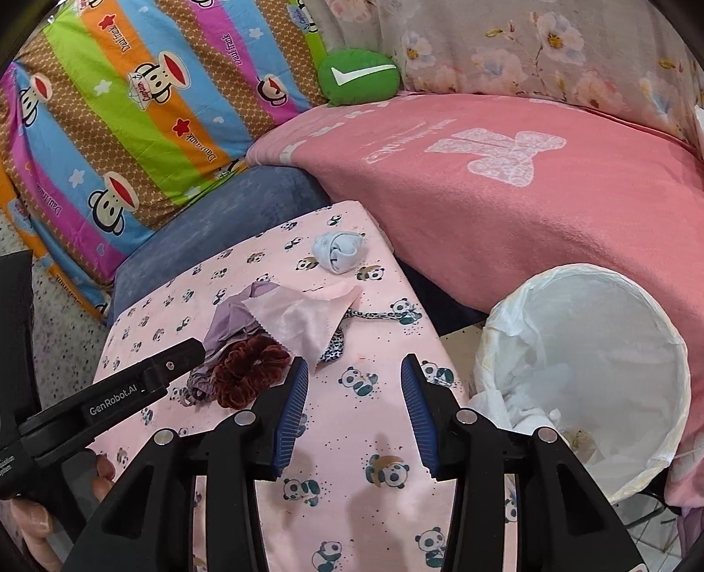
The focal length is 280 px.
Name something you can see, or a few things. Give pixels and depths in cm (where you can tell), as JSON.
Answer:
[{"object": "pink blanket", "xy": [533, 210], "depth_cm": 28.9}, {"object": "white-lined bin", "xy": [668, 355]}, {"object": "striped monkey cushion", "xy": [126, 106]}]

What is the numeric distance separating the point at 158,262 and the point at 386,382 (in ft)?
2.253

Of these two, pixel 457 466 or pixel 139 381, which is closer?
pixel 457 466

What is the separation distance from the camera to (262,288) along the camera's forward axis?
0.330 m

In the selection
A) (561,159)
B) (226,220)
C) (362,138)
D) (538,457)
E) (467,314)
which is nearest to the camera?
(538,457)

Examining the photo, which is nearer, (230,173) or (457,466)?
(457,466)

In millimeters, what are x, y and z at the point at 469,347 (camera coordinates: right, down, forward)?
(218, 112, 479)

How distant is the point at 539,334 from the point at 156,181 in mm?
1113

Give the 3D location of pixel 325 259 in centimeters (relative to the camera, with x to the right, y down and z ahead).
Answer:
(-3.4, -3.4, 34.9)

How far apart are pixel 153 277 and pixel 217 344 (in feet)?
1.622

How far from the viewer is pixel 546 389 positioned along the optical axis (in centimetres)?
33.7

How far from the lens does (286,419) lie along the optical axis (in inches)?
3.27

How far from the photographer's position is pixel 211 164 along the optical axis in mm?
875

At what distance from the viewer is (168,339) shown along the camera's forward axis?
380 millimetres

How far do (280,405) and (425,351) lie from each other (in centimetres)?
18.6

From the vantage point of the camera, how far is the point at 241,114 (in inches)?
33.64

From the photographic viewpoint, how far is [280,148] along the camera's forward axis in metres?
0.812

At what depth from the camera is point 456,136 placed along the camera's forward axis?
48.3cm
